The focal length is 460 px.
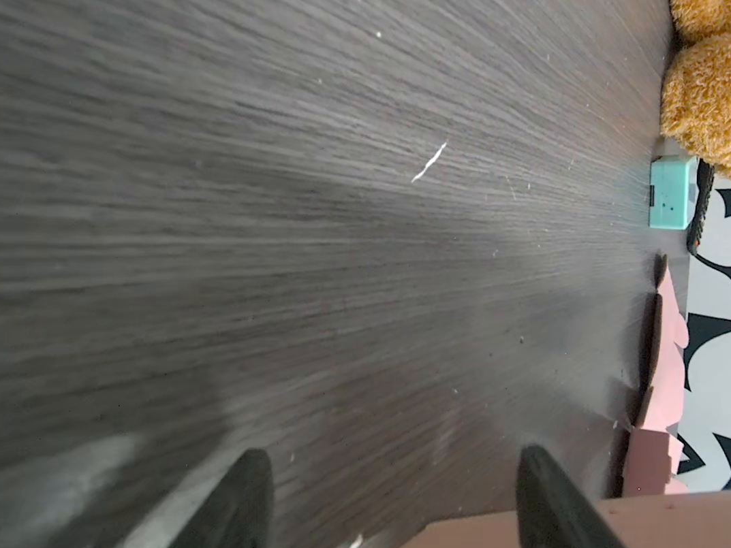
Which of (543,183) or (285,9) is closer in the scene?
(285,9)

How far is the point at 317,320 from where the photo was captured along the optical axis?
127 mm

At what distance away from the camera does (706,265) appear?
27.15 inches

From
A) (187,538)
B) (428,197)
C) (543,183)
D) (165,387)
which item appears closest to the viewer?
(187,538)

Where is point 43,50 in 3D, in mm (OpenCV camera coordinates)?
(-53, -35, 74)

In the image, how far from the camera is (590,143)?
0.905ft

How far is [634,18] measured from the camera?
1.063 ft

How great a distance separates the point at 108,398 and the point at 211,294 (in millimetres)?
25

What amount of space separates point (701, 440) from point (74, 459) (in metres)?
0.875

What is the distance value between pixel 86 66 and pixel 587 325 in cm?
30.9

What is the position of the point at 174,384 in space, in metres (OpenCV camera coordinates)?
(-0.039, 0.021, 0.101)

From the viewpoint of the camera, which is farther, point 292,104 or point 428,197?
point 428,197

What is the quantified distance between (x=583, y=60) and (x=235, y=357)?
252mm

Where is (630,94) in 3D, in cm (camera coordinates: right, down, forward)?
(21.0, -13.3, 33.5)

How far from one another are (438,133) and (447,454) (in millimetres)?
116

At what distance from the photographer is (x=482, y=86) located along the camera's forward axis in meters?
0.173

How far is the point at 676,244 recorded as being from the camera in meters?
0.537

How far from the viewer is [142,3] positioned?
8.3 centimetres

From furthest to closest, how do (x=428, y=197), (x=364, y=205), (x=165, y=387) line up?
1. (x=428, y=197)
2. (x=364, y=205)
3. (x=165, y=387)

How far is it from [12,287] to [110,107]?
32 millimetres

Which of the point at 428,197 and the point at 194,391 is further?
the point at 428,197

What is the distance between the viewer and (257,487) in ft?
0.327

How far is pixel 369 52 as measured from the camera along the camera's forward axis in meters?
0.126
